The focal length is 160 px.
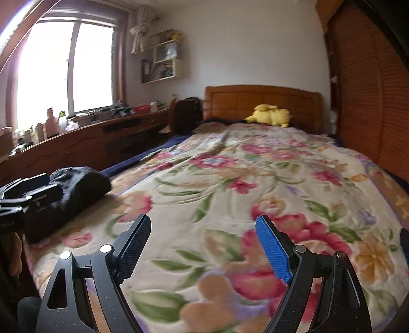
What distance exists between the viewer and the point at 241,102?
1.650 m

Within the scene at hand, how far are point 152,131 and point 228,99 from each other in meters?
0.918

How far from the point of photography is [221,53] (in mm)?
1731

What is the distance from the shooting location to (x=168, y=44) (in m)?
1.738

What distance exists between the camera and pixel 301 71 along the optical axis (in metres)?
1.400

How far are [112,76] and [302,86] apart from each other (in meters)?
2.335

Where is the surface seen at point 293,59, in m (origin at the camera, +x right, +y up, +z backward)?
(1.114, 1.402, -1.383)

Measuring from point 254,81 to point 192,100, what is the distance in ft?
2.992

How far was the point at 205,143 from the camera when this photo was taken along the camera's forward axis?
812 mm

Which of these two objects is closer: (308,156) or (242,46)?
(308,156)

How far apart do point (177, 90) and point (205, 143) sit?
178.4 centimetres

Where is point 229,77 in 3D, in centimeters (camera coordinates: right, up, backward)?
(34.0, 125.3, -183.1)

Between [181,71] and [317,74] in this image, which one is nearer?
[317,74]

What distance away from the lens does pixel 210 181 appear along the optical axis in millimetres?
433

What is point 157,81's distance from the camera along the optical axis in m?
1.991

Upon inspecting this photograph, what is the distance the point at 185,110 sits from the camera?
137.3 centimetres
